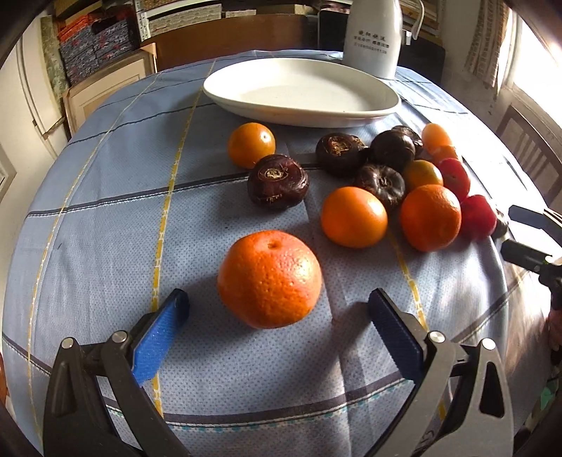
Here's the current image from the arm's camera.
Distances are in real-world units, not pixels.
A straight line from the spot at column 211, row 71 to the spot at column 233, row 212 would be four hundred nineteen millimetres long.
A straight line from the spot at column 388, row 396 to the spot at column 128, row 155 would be three hundred twelve millimetres long.
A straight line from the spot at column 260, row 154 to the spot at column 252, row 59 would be four hundred sixty-nine millimetres long.
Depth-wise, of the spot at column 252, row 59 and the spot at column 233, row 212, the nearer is the spot at column 233, row 212.
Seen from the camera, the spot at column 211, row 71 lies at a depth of three hundred sixty-four millimetres.
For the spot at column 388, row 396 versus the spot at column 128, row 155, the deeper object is the spot at column 128, row 155.
